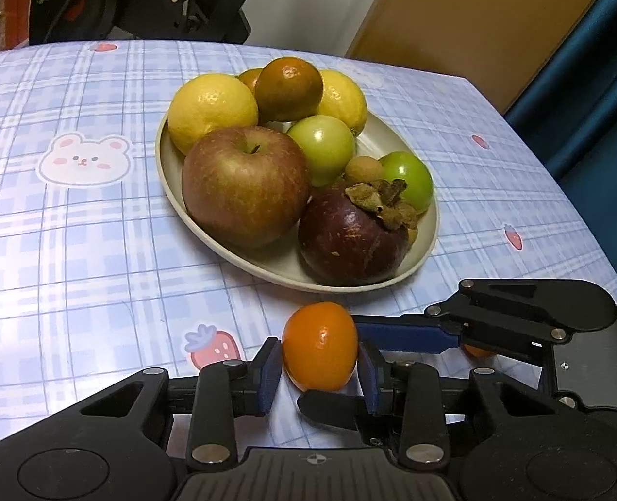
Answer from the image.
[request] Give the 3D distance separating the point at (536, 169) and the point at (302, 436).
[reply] 19.1 in
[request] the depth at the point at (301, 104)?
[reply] 8.0 in
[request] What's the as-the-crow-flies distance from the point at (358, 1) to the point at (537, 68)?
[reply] 28.1 in
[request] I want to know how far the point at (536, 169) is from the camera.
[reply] 17.3 in
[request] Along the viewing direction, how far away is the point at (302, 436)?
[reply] 6.0 in
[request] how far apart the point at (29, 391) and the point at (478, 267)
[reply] 11.8 in
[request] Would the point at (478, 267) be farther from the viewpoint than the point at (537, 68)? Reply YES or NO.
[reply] NO
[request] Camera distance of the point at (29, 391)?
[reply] 4.6 in
